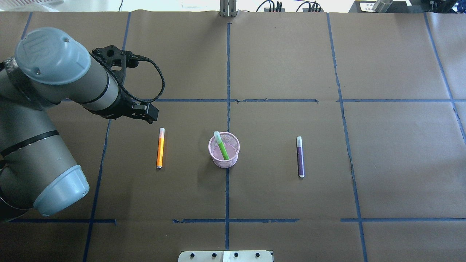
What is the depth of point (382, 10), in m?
1.069
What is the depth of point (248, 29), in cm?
101.3
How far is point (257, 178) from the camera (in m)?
0.800
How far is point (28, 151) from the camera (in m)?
0.352
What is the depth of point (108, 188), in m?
0.787
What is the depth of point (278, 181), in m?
0.797
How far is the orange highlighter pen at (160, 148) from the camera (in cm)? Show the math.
Actual size ≈ 13.7 cm
Endpoints: (158, 168), (162, 127)
Apparent size = √((162 − 158)² + (168 − 127)²) = 41 px
Focal length ≈ 250 px
Distance from the camera = focal length × actual size ÷ apparent size = 250 × 13.7 ÷ 41 = 83.5 cm
